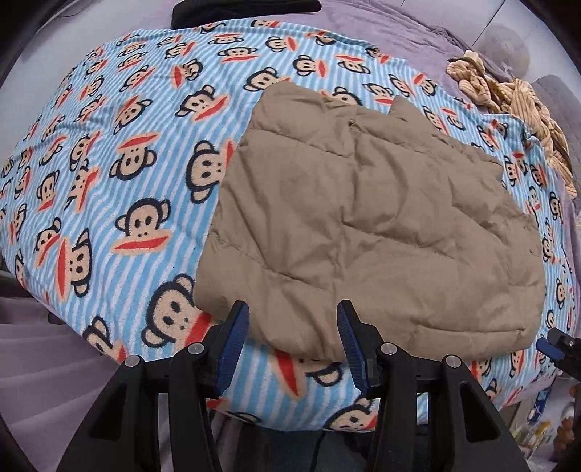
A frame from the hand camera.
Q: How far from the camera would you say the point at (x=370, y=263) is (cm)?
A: approx. 17.2 cm
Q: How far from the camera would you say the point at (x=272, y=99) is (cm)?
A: approx. 19.1 cm
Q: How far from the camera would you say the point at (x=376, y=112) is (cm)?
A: approx. 21.3 cm
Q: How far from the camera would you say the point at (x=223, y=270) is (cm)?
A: approx. 15.3 cm
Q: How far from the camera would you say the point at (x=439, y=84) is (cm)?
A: approx. 40.5 cm
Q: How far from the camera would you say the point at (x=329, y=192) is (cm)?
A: approx. 17.4 cm
